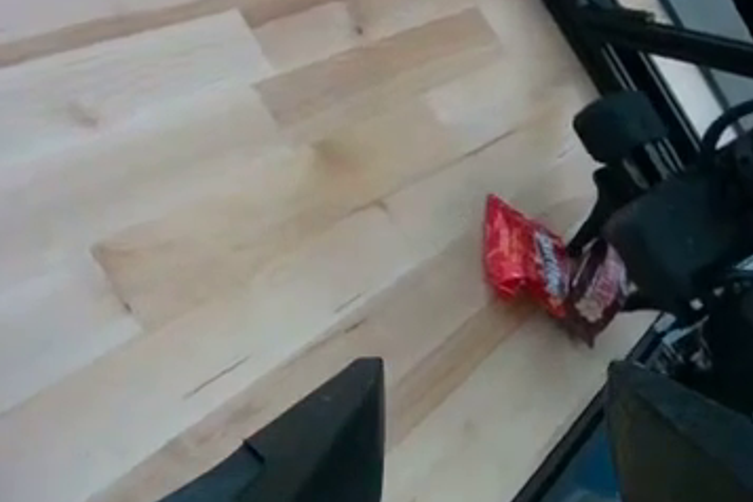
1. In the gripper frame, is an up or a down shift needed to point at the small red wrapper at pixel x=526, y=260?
In gripper coordinates, pointing straight at the small red wrapper at pixel x=526, y=260 requires the gripper to move down.
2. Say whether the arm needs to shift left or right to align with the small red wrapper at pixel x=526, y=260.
For the small red wrapper at pixel x=526, y=260, it's right.
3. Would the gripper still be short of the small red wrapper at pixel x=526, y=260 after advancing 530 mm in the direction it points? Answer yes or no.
No
